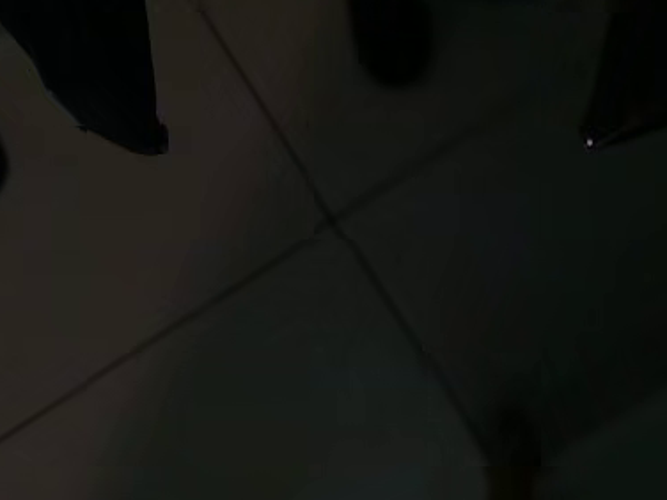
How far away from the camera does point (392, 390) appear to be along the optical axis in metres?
0.682

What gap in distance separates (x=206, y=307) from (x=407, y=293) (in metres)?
0.190

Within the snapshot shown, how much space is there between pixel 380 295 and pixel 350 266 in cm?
4.0

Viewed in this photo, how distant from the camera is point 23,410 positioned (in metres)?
0.695

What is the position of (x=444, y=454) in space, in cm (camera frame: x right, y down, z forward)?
(10.8, 19.9, 69.4)

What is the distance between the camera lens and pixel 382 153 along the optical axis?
0.638 metres

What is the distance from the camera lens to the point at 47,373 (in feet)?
2.245

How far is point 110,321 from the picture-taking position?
670mm

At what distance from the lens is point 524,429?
2.262ft

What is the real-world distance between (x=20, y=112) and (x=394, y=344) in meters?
0.407

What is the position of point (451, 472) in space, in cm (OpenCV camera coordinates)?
(11.5, 21.7, 69.6)

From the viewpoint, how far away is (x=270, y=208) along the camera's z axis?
64.6 centimetres

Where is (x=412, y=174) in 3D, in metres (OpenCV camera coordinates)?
(0.072, -0.070, 0.643)

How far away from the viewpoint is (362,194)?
0.645m

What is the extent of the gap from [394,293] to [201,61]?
0.908ft

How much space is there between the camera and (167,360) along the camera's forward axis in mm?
678
